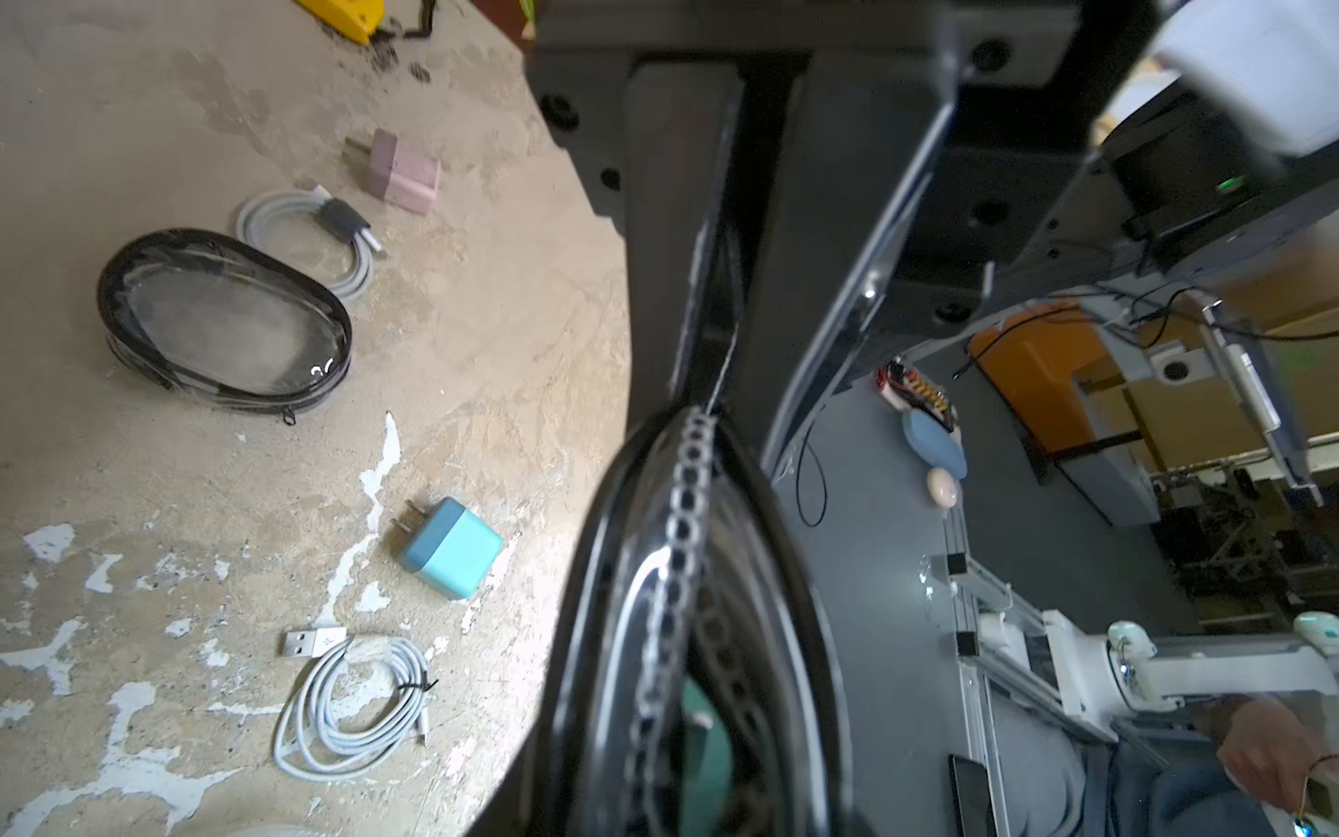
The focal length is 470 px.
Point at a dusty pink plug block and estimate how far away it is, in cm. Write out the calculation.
Position in the image: (402, 176)
Endpoints: (390, 201), (412, 149)
Size in pixels = sqrt((412 - 390)**2 + (201 - 149)**2) = 56 px
Actual size ~ 4.1 cm
Depth = focal length * actual size / size in pixels = 470 * 4.1 / 56 = 34.4 cm
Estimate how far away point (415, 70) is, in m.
0.417
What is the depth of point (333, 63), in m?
0.370
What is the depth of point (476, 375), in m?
0.354
